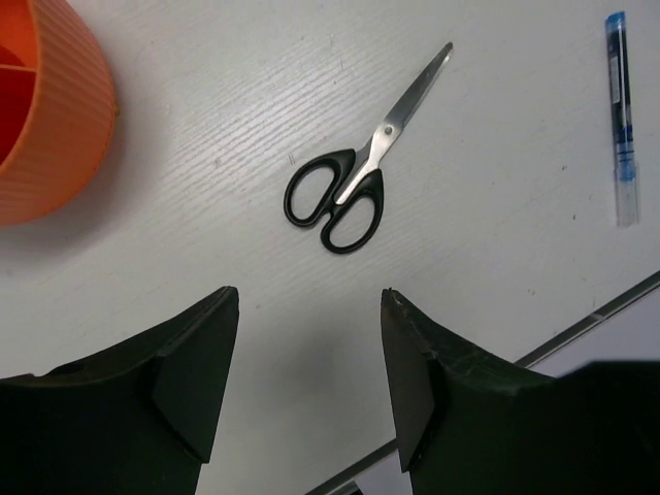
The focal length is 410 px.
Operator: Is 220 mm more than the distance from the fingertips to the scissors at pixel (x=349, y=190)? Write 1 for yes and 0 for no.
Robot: 1
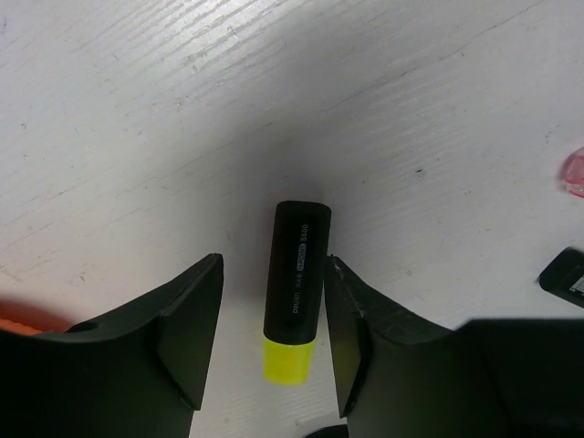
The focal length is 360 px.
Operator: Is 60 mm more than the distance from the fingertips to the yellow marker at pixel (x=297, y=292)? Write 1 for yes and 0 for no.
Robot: 1
